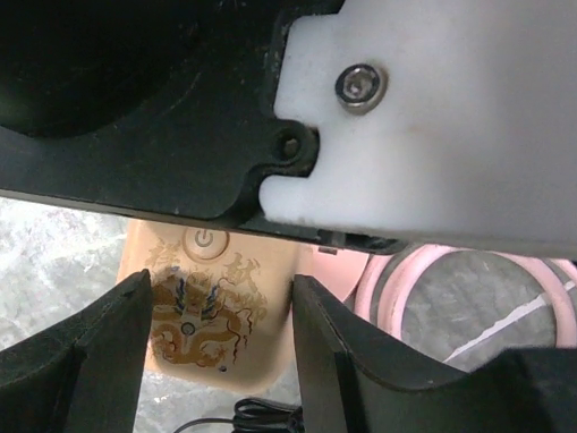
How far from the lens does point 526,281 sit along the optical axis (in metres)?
0.23

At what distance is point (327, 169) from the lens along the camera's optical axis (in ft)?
0.18

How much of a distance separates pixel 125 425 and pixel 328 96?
95mm

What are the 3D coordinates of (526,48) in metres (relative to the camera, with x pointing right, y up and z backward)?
(0.021, 0.015, -0.047)

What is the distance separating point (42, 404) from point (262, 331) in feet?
0.28

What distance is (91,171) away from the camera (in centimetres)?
6.8

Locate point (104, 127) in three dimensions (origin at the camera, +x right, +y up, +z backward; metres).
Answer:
(-0.026, 0.013, -0.068)

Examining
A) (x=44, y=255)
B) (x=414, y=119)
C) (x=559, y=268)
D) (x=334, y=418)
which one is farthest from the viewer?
(x=44, y=255)

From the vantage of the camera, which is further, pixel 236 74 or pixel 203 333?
pixel 203 333

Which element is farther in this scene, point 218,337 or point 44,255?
point 44,255

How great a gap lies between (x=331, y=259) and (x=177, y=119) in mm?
177

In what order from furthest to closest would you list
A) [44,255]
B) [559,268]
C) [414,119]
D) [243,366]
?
[44,255] → [559,268] → [243,366] → [414,119]

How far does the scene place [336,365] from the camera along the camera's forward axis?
0.08 meters

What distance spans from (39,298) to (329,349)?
21.1 centimetres

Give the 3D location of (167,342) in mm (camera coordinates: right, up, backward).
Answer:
(-37, -39, -147)

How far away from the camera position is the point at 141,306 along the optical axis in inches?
5.14

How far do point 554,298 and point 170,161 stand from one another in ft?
0.69

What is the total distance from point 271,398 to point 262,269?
0.10 metres

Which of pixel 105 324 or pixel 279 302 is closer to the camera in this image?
pixel 105 324

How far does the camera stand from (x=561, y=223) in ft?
0.14

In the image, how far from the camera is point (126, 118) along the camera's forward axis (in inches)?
2.61

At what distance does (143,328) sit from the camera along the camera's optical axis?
0.435 ft

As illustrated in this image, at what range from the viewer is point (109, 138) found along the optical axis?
6.7cm
